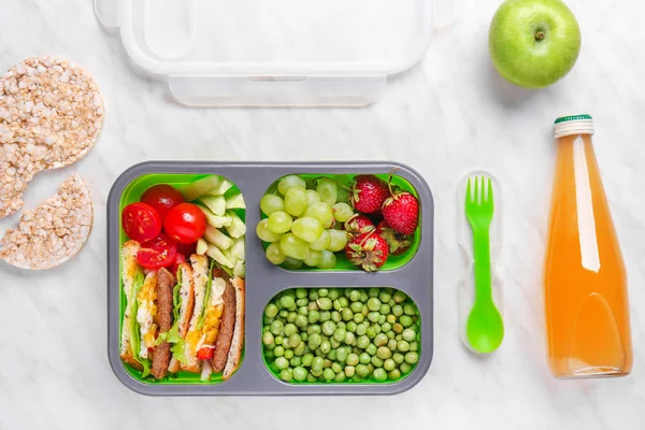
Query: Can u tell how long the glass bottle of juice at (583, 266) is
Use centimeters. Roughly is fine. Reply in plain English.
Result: Maybe 21 cm.
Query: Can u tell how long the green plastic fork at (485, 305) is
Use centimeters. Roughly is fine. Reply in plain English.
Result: Maybe 15 cm.
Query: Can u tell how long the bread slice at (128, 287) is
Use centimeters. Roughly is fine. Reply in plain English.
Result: Maybe 10 cm.
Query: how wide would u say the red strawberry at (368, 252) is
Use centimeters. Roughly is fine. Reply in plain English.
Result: Somewhere near 3 cm.
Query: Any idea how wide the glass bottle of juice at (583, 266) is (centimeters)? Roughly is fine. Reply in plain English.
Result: 6 cm wide.
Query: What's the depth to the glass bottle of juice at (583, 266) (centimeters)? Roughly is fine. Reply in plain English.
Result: That's 82 cm.
